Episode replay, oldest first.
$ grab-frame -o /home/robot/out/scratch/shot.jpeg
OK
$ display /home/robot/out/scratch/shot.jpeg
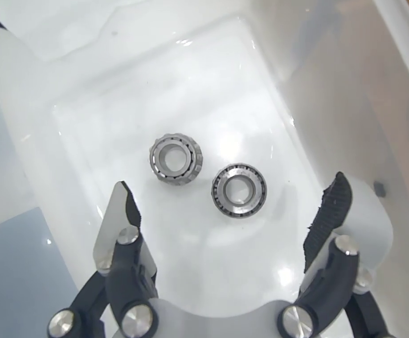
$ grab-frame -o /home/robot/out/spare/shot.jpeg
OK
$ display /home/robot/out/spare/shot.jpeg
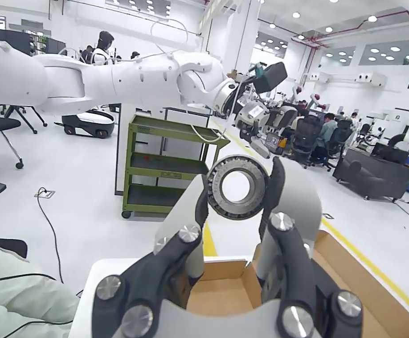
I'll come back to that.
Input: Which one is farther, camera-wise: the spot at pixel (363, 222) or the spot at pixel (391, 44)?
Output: The spot at pixel (391, 44) lies farther out.
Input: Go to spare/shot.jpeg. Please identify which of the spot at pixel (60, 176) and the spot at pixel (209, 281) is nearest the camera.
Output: The spot at pixel (209, 281) is closest.
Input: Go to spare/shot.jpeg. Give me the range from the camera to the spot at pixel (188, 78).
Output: 17.9 inches from the camera.
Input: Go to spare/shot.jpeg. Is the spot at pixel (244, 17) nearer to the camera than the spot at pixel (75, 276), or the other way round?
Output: It's the spot at pixel (75, 276).
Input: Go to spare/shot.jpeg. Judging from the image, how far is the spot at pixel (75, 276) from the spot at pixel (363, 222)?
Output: It comes to 92.4 inches.
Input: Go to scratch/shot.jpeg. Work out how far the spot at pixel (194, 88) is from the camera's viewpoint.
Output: The depth is 6.6 inches.
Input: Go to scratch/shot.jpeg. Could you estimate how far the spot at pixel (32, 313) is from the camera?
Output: Its depth is about 7.1 inches.
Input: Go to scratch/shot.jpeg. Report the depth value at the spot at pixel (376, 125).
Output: About 3.4 inches from the camera.
